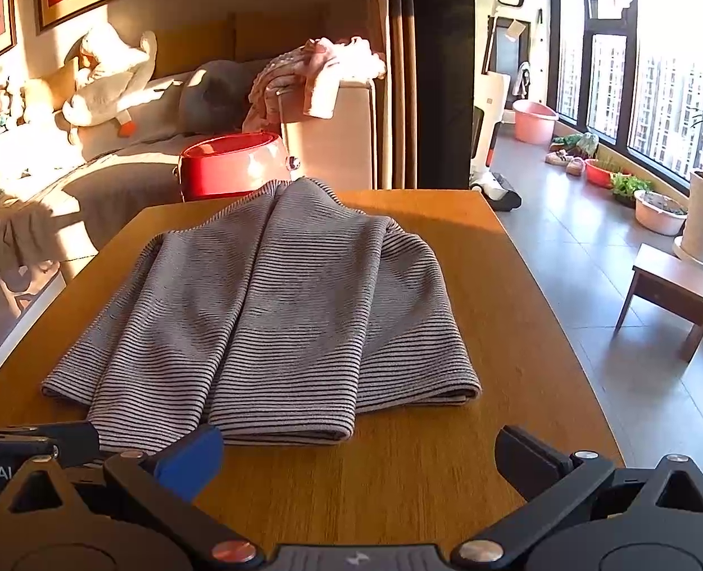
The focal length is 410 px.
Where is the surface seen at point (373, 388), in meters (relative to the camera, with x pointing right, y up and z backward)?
(0.015, -0.068, -0.273)

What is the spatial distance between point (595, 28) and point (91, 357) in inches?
149.41

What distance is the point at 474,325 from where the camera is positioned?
1.110 feet

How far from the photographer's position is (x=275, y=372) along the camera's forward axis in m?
0.280

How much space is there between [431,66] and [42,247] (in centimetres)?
155.9

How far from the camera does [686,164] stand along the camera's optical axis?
74.59 inches

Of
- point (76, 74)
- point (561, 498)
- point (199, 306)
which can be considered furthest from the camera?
point (76, 74)

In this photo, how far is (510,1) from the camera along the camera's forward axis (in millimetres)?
1535

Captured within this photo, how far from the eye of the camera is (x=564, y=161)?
105.58 inches

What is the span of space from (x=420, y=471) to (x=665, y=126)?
294.6cm

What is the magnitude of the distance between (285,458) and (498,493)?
0.128 m

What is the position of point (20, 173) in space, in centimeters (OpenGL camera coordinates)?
(-168.8, 62.9, -159.7)

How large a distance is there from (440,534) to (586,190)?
265.2cm

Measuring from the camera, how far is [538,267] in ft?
4.938

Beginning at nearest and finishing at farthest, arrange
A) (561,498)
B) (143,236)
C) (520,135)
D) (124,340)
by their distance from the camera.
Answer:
1. (561,498)
2. (124,340)
3. (143,236)
4. (520,135)

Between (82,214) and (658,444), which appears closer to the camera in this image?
(658,444)

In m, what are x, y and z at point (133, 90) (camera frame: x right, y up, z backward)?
(-0.935, 0.869, -1.498)

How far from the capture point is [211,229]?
1.480ft

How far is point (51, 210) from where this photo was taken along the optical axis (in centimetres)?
114.6

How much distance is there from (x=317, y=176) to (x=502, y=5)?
139.4 cm

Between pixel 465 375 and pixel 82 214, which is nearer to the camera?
pixel 465 375

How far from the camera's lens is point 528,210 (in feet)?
6.534

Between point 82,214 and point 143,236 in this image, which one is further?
point 82,214
